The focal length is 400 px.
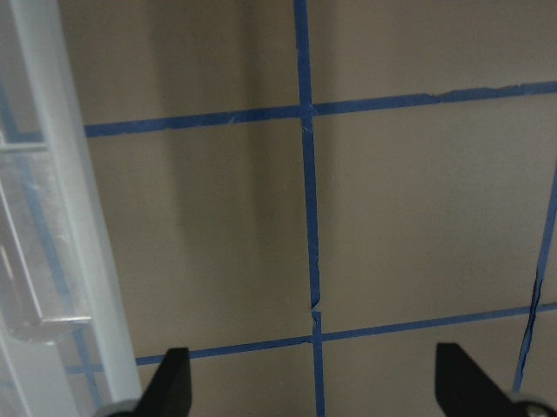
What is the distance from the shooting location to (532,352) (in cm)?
47.3

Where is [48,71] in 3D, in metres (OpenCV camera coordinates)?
(-0.085, -0.050, 0.147)

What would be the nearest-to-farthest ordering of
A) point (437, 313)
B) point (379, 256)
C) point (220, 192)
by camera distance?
point (220, 192), point (379, 256), point (437, 313)

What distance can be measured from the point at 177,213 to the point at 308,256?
0.428 ft

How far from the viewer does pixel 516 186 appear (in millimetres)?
386

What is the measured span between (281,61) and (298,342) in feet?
0.932

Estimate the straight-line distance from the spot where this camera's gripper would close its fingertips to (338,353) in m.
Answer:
0.306

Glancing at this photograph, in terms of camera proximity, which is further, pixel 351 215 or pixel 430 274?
pixel 430 274

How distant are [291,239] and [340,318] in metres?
0.109

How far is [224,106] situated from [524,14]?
0.838ft

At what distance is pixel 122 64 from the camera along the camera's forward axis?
0.313m

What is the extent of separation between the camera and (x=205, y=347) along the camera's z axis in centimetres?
42.4

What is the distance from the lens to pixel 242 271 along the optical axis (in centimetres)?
39.3

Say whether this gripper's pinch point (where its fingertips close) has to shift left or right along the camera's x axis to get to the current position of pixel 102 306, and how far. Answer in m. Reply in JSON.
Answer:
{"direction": "left", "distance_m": 0.094}

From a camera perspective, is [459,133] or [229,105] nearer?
[229,105]

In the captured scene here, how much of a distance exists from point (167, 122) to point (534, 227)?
14.46 inches

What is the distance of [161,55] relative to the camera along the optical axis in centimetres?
31.3

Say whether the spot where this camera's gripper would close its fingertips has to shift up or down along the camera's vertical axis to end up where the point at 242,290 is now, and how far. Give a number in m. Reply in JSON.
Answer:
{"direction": "down", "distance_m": 0.024}

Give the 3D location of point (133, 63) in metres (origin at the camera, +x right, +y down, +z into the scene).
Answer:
(-0.114, -0.112, 0.313)

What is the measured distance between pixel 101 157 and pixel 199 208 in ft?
0.302

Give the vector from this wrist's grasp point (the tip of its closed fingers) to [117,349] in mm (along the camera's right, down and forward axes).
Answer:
(-91, 11, 36)

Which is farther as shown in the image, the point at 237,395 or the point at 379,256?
the point at 237,395

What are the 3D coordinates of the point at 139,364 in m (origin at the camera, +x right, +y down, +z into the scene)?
(-0.147, 0.164, 0.424)

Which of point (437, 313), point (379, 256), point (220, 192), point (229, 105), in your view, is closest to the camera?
point (229, 105)

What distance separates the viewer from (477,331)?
451 mm

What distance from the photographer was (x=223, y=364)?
1.425 ft

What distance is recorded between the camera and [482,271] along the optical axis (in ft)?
1.379
